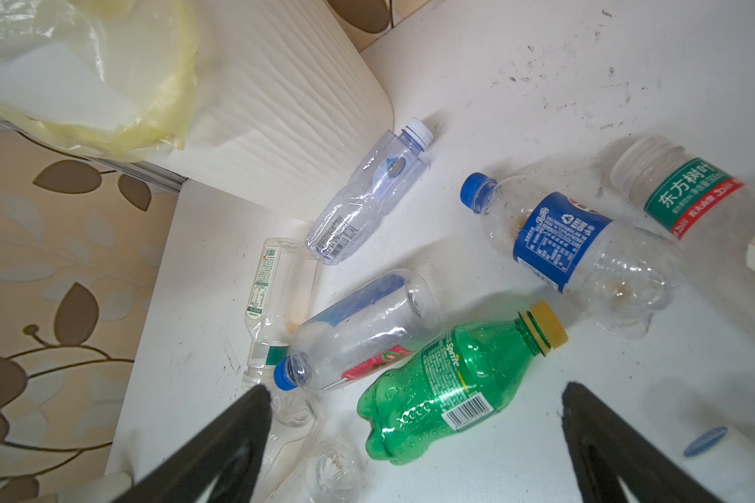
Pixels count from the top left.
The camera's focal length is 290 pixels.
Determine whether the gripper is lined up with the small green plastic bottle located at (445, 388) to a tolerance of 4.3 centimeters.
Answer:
No
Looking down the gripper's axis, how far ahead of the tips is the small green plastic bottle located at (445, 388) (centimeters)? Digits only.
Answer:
7.3
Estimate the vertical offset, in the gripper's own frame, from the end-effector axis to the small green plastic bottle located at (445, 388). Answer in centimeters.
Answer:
8.7 down
